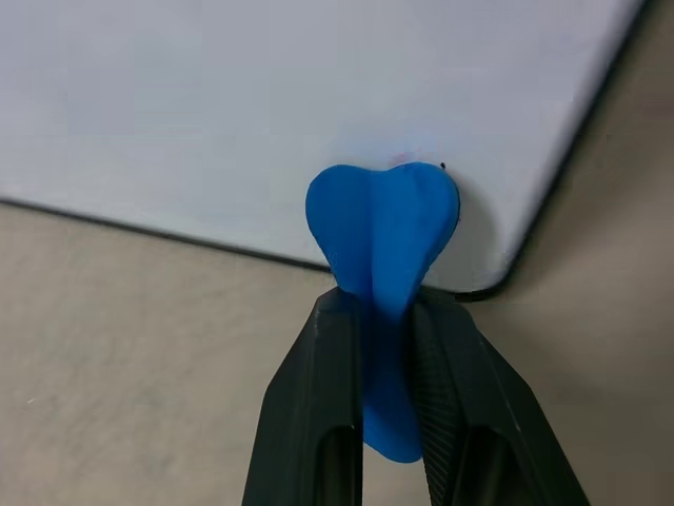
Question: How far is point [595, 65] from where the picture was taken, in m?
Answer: 0.071 m

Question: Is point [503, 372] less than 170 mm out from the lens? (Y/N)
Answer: Y

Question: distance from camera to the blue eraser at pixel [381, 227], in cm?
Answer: 9.0 cm

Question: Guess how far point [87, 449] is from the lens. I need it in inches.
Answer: 5.1 in

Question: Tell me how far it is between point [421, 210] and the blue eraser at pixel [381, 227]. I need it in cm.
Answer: 0.9 cm

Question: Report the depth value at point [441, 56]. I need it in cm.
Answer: 7.7 cm

